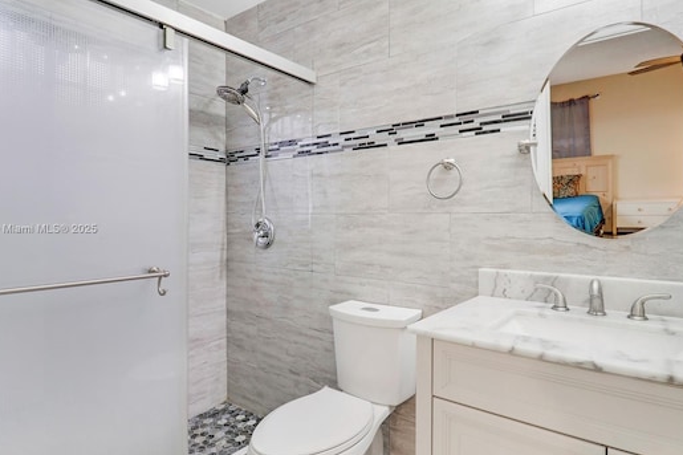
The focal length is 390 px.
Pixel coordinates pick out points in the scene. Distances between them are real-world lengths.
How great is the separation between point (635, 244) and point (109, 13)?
190cm

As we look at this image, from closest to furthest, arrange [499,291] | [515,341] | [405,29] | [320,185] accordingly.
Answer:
[515,341] → [499,291] → [405,29] → [320,185]

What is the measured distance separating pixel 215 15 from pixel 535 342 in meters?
2.50

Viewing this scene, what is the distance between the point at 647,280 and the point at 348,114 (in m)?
1.34

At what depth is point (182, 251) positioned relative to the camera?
1.56 m

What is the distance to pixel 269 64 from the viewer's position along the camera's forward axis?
1.81 metres

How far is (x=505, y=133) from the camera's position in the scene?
4.66ft

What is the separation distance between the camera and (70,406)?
1.31 metres

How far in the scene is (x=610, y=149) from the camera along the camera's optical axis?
125 cm

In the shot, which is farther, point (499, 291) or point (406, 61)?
point (406, 61)

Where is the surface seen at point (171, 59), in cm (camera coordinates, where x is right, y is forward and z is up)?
(-65, 152, 65)

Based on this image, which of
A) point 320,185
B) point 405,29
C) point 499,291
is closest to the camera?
point 499,291

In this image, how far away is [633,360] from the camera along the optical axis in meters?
0.79

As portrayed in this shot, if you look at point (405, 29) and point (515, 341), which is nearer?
point (515, 341)

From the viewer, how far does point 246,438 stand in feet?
6.70

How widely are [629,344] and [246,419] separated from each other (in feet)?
6.47

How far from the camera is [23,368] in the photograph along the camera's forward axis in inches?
48.2

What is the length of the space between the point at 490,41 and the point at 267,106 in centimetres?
124

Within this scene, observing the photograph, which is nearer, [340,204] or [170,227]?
[170,227]

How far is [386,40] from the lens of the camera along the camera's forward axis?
5.65 ft

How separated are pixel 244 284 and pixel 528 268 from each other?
159 centimetres

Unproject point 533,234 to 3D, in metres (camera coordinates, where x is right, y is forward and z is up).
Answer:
(0.68, 1.36, -0.02)

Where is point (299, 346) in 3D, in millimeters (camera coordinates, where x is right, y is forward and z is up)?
(-222, 2072, -632)
